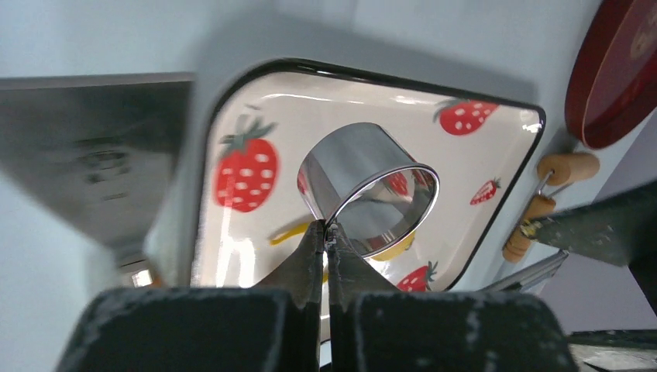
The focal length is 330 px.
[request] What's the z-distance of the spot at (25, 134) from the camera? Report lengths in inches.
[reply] approx. 5.3 inches
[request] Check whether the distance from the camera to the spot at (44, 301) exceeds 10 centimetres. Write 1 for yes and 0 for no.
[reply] 1
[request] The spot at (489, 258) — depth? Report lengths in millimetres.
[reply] approx. 522 millimetres
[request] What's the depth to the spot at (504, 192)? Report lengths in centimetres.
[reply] approx. 39.6 centimetres
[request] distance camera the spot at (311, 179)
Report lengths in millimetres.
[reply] approx. 148 millimetres
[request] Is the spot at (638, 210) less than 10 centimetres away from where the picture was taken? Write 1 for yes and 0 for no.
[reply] 0
